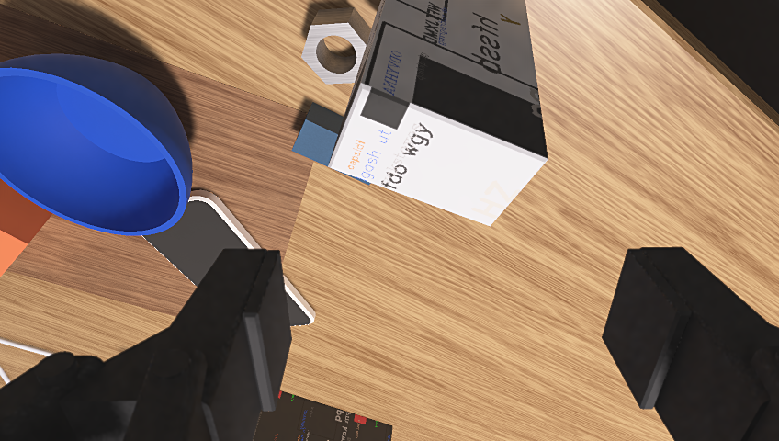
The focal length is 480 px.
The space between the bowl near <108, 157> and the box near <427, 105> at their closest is 94 mm.
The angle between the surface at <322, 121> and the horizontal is 89 degrees.
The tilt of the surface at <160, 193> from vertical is 26 degrees.
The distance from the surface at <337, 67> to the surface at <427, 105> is 101 mm.
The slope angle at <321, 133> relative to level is 0 degrees.
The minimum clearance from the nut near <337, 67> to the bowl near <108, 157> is 66 mm.
